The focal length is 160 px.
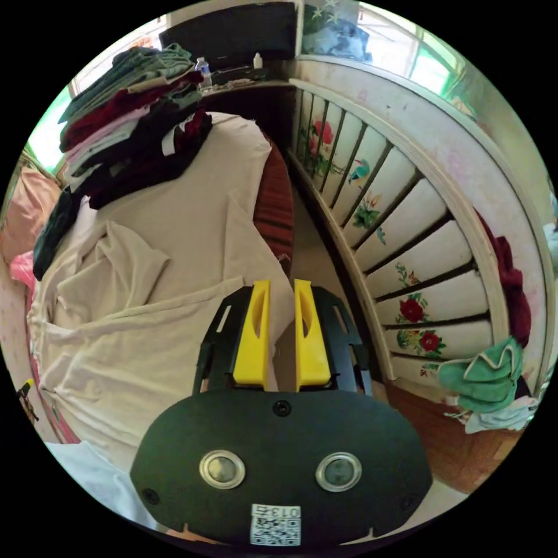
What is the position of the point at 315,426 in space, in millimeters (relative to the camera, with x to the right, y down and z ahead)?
(11, 45, 39)

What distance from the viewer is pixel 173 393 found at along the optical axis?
17.3 cm

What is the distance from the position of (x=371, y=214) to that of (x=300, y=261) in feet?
2.192

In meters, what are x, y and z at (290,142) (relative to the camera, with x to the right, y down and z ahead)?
(0.081, -1.065, 0.951)

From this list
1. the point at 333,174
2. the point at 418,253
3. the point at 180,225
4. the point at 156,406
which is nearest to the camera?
the point at 156,406

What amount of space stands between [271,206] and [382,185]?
0.477 meters

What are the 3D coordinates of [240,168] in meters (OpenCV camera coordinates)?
(-0.085, -0.244, 0.288)

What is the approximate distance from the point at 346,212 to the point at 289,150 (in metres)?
0.787

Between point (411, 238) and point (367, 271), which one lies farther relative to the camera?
point (367, 271)

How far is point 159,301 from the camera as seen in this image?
207 mm

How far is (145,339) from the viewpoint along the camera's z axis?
189 mm

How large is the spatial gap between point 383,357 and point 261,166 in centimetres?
94.8

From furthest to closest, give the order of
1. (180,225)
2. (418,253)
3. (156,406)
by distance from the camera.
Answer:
1. (418,253)
2. (180,225)
3. (156,406)

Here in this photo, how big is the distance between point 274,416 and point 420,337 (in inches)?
27.20

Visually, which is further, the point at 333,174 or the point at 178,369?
the point at 333,174

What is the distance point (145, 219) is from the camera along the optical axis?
25.8 cm

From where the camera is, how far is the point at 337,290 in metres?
1.134

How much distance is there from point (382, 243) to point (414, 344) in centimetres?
42.9

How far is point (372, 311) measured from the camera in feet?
2.426

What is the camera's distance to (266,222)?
9.88 inches

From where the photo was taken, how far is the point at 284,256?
0.237 meters

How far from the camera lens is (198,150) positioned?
11.98 inches

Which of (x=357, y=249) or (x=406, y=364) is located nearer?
(x=406, y=364)
